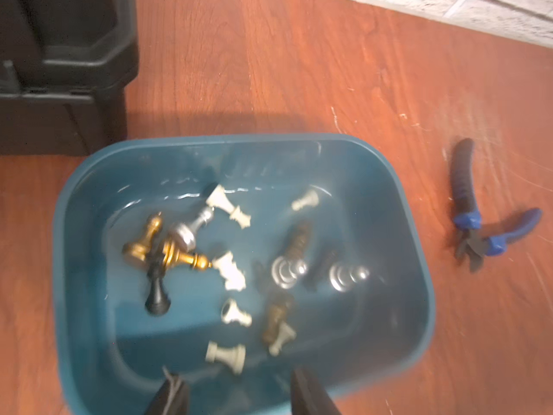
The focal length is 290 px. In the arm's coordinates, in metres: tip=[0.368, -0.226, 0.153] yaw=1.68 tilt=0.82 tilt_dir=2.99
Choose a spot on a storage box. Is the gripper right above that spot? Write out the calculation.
Storage box: at (58, 271)
Spot straight below the gripper: (194, 338)
Offset right in the picture ≈ -0.082 m
Offset up in the picture ≈ 0.038 m
Picture right, in the arm's axes = (cos(yaw), sin(yaw)) = (cos(1.68), sin(1.68)) = (-0.109, 0.994)
Picture up, in the arm's axes = (-sin(yaw), cos(yaw)) = (-0.994, -0.109)
Move = offset right × picture right + offset up × picture up = -0.082 × (-0.109, 0.994) + 0.038 × (-0.994, -0.109) = (-0.029, -0.086) m
New position = tip + move = (0.368, -0.226) + (-0.029, -0.086) = (0.339, -0.312) m
Distance to move = √((-0.029)² + (-0.086)²) = 0.091 m
Lined up (within 0.02 m)? 0.091 ≥ 0.02, so no
